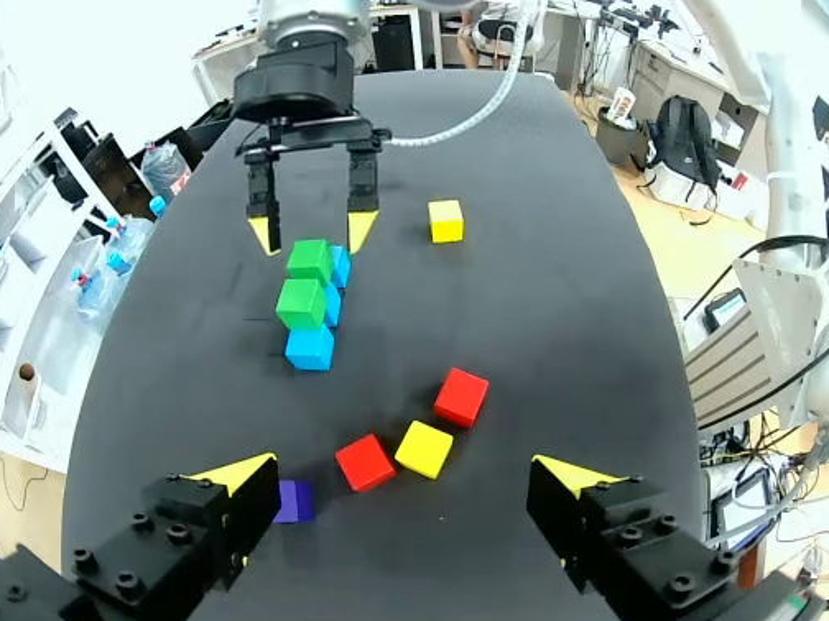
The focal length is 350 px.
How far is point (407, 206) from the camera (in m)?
0.37
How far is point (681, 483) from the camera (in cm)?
20.2
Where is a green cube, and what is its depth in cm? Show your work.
Location: (300, 306)
Endpoints: (301, 280), (301, 329)
Size in the image = 329 - 280 = 49 px
Physical size ≈ 3.8 cm
Distance from the camera = focal length · physical size / size in the image = 350 · 3.8 / 49 = 27.1 cm
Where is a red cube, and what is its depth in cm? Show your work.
Location: (461, 396)
Endpoints: (451, 421), (471, 375)
Size in the image = √((471 - 451)² + (421 - 375)²) = 50 px
Physical size ≈ 3.6 cm
Distance from the camera = focal length · physical size / size in the image = 350 · 3.6 / 50 = 25.2 cm
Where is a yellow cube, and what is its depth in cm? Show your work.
Location: (425, 446)
Endpoints: (403, 438), (444, 459)
Size in the image = √((444 - 403)² + (459 - 438)²) = 46 px
Physical size ≈ 3.1 cm
Distance from the camera = focal length · physical size / size in the image = 350 · 3.1 / 46 = 23.6 cm
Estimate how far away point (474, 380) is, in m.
0.24
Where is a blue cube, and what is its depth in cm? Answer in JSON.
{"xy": [311, 347], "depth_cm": 26.5}
